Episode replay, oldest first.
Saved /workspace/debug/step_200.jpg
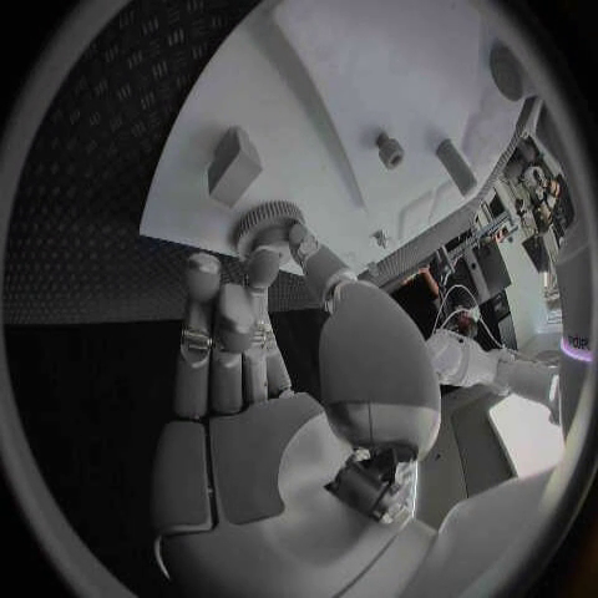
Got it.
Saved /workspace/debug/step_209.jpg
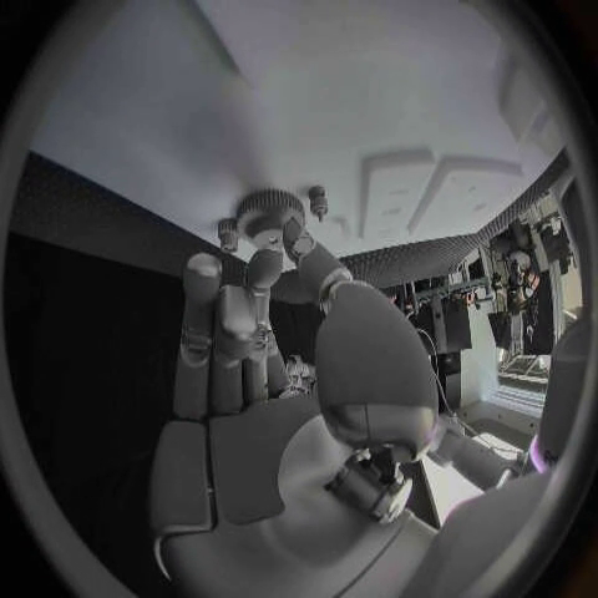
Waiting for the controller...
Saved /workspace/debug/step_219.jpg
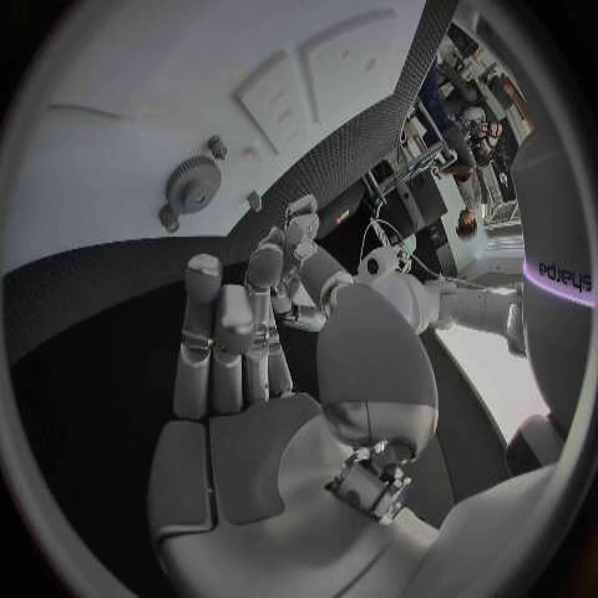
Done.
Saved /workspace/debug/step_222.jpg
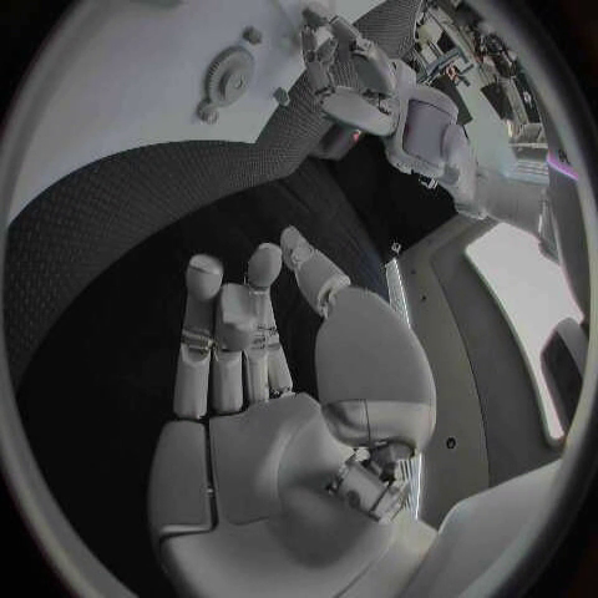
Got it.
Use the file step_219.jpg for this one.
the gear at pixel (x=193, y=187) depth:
131 millimetres.
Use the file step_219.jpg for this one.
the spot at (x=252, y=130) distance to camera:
138 millimetres.
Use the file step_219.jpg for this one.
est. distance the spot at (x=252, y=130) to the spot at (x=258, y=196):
111 millimetres.
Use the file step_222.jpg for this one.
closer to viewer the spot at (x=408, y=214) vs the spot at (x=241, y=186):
The spot at (x=241, y=186).
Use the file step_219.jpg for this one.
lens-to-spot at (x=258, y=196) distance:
248 millimetres.
